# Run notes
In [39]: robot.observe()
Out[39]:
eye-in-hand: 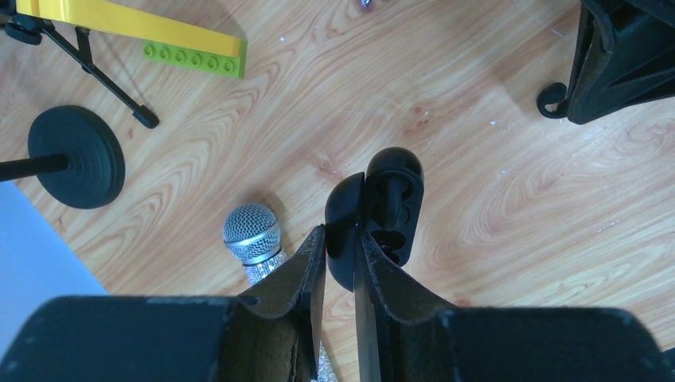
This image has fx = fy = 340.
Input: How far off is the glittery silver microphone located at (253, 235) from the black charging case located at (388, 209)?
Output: About 17.9 cm.
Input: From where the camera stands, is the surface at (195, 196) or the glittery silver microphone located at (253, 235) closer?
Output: The closer one is the glittery silver microphone located at (253, 235).
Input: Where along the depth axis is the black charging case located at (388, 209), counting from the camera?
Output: Approximately 14.1 cm.
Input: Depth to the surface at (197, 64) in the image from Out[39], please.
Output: About 29.6 cm from the camera.
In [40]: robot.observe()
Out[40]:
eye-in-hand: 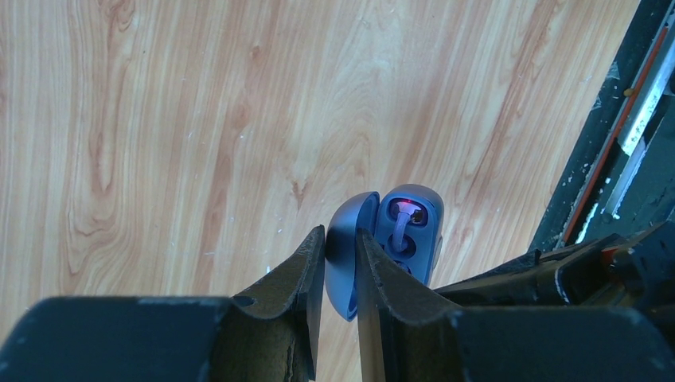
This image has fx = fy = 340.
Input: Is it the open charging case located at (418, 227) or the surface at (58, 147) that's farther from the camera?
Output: The more distant is the surface at (58, 147).
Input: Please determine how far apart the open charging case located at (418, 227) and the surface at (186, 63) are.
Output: Estimated: 21.7 cm.
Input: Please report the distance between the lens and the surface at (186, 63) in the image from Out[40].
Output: Around 25.5 cm.
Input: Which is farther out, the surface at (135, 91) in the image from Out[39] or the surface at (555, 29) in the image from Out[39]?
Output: The surface at (135, 91) in the image from Out[39] is more distant.
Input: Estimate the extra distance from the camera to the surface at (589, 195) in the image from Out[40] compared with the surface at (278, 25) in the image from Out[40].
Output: Around 4.4 cm, I think.
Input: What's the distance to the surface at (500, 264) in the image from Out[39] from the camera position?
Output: Roughly 29.4 cm.
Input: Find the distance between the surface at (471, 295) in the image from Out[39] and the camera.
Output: 30.7 cm or so.
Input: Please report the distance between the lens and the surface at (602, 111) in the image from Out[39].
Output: Around 20.0 cm.
